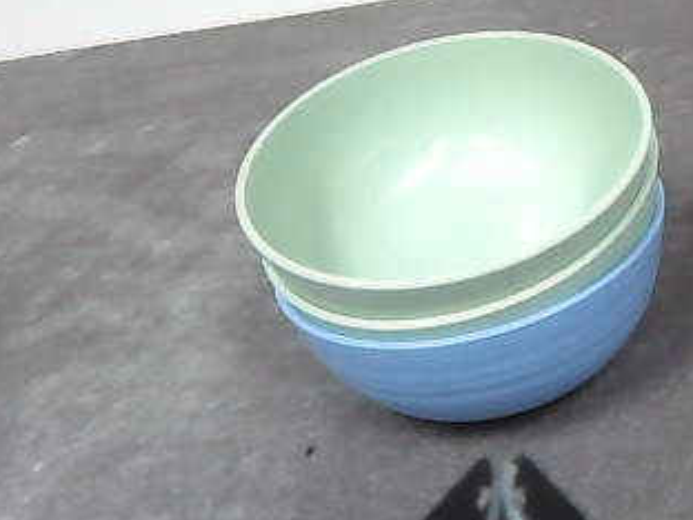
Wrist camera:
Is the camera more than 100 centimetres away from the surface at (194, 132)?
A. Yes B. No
B

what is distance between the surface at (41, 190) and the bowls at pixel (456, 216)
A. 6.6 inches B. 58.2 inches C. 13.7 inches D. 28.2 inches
C

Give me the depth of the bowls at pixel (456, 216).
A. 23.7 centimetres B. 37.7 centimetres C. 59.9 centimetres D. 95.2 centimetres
B

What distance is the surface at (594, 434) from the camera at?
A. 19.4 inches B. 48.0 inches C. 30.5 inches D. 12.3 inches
D

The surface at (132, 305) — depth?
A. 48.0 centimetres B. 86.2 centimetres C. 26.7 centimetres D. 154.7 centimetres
A

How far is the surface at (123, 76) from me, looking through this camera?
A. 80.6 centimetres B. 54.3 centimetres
A

